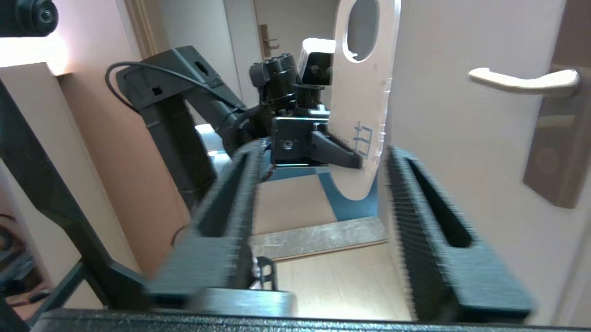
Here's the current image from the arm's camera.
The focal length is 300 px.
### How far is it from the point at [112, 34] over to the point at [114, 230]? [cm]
72.4

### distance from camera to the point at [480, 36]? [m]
0.483

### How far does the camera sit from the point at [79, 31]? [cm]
95.2

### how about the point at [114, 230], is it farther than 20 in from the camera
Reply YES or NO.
YES

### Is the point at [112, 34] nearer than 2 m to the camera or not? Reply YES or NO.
YES

